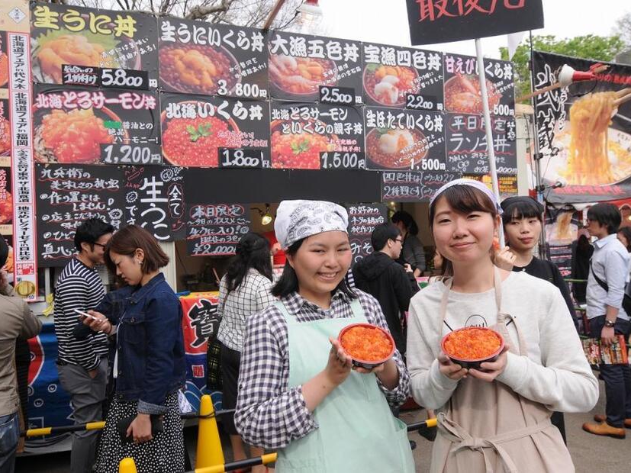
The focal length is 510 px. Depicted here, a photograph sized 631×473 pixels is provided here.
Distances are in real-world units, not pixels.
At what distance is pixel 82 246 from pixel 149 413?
184 centimetres

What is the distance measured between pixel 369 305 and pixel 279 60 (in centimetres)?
594

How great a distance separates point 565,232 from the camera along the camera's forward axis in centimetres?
1031

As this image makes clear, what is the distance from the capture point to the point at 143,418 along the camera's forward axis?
315 centimetres

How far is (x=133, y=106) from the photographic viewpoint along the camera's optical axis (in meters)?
6.45

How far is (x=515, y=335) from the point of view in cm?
184

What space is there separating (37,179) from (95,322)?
3.04 metres

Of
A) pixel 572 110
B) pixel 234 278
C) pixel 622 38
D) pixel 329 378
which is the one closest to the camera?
pixel 329 378

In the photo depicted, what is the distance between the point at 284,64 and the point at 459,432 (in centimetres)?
644

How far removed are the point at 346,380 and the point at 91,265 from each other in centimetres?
326

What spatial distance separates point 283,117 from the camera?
733 cm

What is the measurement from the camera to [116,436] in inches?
129

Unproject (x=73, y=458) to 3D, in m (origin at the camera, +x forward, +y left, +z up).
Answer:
(4.06, 1.93, -1.76)

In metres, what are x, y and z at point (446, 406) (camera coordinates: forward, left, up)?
(1.96, -0.51, -0.65)

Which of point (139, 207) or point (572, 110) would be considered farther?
point (572, 110)

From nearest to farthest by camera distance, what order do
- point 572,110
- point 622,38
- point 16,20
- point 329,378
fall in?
point 329,378, point 16,20, point 572,110, point 622,38

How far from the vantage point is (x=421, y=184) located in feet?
27.1

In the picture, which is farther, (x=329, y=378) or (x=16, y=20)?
(x=16, y=20)

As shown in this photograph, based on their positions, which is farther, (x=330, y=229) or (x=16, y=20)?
(x=16, y=20)

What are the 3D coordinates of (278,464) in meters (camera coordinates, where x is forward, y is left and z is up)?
(1.85, 0.13, -0.83)

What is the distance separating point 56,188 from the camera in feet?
19.6

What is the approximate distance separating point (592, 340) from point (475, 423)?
13.9 ft

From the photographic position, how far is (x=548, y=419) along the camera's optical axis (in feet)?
6.15
